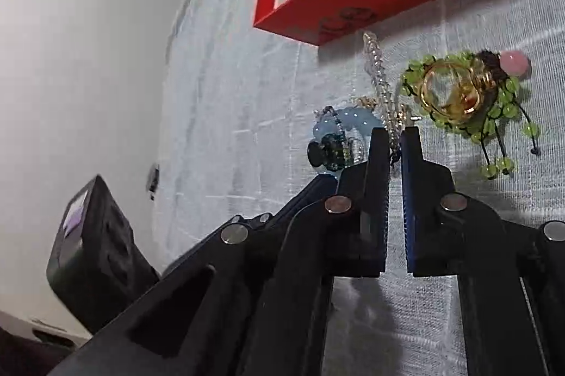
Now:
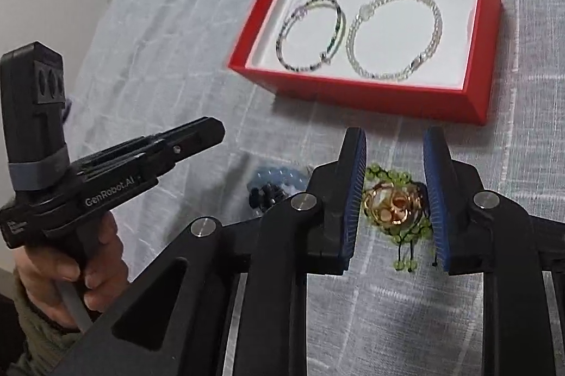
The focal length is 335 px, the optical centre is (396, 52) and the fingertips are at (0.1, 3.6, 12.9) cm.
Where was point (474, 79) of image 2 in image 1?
out of view
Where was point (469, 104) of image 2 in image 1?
out of view
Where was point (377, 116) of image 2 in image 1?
[416, 10]
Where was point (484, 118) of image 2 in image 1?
out of view
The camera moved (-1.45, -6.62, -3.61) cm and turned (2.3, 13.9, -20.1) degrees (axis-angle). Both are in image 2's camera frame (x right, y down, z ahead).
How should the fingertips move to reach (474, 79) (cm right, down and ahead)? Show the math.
Same point in image 1: out of view, so can't triangulate
Depth by eye: about 16.8 cm
Right of the camera = (x - centre x) * depth / focal length = (474 - 396) * 16.8 / 335 = 3.9 cm
Down from the camera = (y - centre y) * depth / focal length = (79 - 52) * 16.8 / 335 = 1.4 cm
Offset = (right, down, depth) - fingertips = (3.9, 1.4, 16.8) - (0.1, 3.6, 12.9) = (3.8, -2.2, 3.9) cm
Between the fingers? no
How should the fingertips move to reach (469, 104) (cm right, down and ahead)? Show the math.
Same point in image 1: out of view, so can't triangulate
Depth by eye: about 16.8 cm
Right of the camera = (x - centre x) * depth / focal length = (469 - 396) * 16.8 / 335 = 3.7 cm
Down from the camera = (y - centre y) * depth / focal length = (104 - 52) * 16.8 / 335 = 2.6 cm
Offset = (right, down, depth) - fingertips = (3.7, 2.6, 16.8) - (0.1, 3.6, 12.9) = (3.6, -1.0, 3.9) cm
Between the fingers? no
